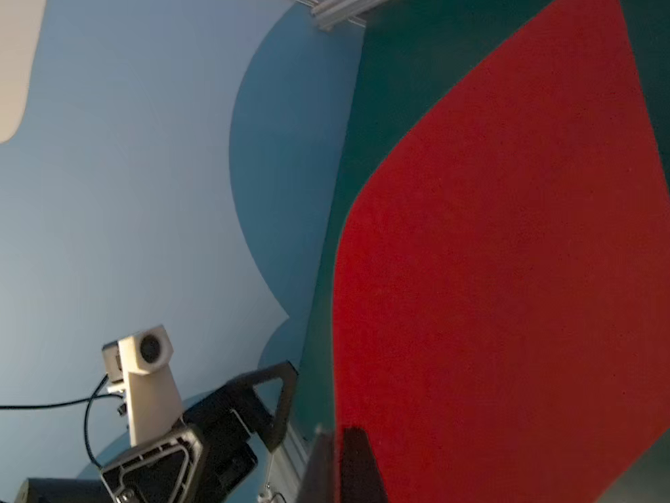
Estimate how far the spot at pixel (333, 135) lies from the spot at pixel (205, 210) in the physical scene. 10.6 in
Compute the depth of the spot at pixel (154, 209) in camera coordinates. 30.1 in
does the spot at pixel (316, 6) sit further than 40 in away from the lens Nope
